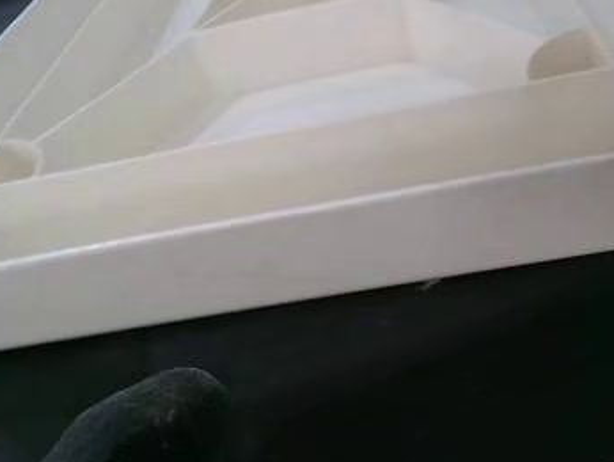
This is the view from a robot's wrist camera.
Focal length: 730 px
Prompt: Find out if pixel (x=48, y=372) is farther than 110 mm from the camera
Answer yes or no.
Response: Yes

Prompt: Find out if pixel (x=572, y=93) is farther than 470 mm from the camera
Answer yes or no.
Response: No

Prompt: Find out if pixel (x=73, y=327) is farther than 430 mm from the camera
Answer yes or no.
Response: No

Prompt: Find out if pixel (x=133, y=95) is farther than 500 mm from the camera
Answer yes or no.
Response: No

Prompt: Find out if pixel (x=2, y=310) is farther than 500 mm from the camera
Answer yes or no.
Response: No

Prompt: Find out if pixel (x=508, y=249) is farther than 80 mm from the camera
Answer yes or no.
Response: Yes

